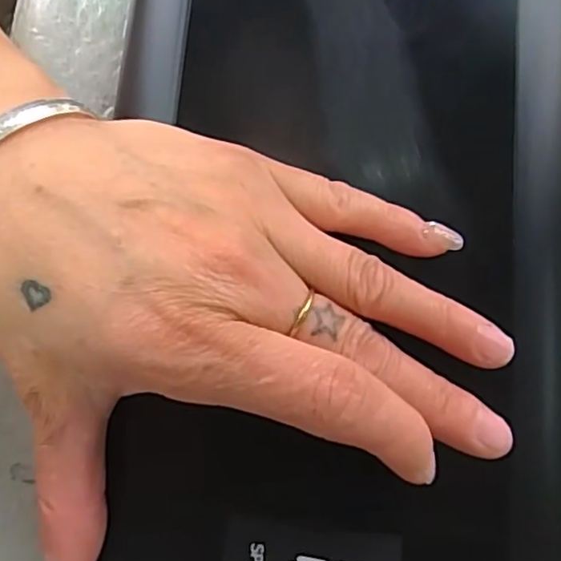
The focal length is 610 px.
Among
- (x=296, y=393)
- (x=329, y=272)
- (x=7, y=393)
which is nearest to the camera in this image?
(x=296, y=393)

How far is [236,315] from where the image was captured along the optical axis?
150 mm

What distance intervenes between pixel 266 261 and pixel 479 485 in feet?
0.291

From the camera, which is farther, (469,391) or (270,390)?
(469,391)

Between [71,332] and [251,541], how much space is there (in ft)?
0.260

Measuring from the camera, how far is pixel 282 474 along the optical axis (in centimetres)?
18.1

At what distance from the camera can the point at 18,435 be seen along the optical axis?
0.230 metres

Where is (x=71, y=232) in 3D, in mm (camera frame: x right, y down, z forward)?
(-51, -12, 153)

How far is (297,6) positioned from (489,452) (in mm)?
151

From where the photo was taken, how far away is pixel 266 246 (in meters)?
0.159

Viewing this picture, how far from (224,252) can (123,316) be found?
0.091ft

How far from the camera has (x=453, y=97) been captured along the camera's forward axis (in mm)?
190

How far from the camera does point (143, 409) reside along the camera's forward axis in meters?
0.178

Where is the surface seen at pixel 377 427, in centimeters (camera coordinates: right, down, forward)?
(2.3, 3.4, 14.6)

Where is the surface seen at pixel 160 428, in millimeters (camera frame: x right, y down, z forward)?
(-33, 41, 180)

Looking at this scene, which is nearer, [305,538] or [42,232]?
[42,232]

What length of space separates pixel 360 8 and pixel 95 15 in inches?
4.52

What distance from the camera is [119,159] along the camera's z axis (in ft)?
0.535

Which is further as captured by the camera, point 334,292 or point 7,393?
point 7,393

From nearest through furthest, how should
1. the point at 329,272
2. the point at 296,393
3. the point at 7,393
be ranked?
the point at 296,393 → the point at 329,272 → the point at 7,393

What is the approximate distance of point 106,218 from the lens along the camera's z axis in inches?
6.05

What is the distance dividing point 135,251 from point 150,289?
0.010 meters

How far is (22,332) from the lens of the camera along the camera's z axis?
0.161 m
